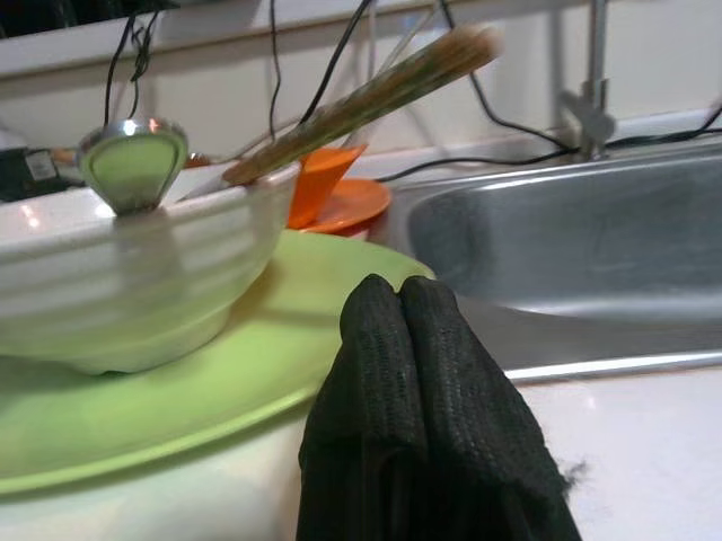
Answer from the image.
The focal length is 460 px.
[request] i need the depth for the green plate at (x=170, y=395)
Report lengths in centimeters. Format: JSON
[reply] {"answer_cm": 16.5}
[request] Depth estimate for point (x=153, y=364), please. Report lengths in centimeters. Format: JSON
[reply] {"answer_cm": 18.0}
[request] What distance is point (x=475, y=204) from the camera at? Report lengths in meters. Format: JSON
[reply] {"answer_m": 0.516}
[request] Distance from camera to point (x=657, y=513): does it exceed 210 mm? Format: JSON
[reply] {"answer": false}
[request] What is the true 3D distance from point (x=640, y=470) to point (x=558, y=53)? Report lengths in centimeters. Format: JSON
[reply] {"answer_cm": 56.8}
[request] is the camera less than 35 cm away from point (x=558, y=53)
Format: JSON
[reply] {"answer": false}
